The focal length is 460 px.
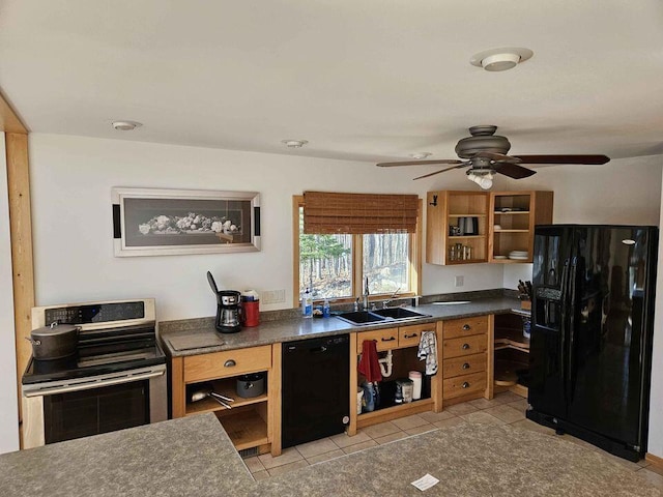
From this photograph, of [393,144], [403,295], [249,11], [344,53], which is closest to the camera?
[249,11]

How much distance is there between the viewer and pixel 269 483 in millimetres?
1322

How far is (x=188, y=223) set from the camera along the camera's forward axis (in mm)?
3389

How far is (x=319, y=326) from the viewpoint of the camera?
3.53 meters

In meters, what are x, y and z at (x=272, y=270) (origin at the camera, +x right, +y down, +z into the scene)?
(-0.48, 0.18, 3.77)

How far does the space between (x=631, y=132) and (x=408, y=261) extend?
2173mm

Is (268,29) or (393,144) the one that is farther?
(393,144)

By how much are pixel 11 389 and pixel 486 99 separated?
3267mm

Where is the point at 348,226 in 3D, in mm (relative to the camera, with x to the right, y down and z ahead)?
(150, -196, 4043)

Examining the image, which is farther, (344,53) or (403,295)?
(403,295)

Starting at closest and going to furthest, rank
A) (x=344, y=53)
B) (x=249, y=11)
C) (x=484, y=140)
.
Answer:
1. (x=249, y=11)
2. (x=344, y=53)
3. (x=484, y=140)

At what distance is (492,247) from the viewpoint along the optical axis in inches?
175

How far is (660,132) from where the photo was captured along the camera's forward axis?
9.23ft

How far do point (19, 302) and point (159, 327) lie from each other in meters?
0.87

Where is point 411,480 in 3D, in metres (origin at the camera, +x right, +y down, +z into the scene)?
(0.23, 0.67, 1.33)

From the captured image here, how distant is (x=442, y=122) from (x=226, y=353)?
1.97m

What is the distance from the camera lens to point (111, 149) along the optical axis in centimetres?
313

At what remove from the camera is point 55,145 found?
298 centimetres

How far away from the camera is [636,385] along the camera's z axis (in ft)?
10.6

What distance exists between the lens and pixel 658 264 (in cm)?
314

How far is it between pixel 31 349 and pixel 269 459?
5.66ft

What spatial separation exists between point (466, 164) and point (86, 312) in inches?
100

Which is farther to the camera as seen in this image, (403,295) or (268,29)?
(403,295)
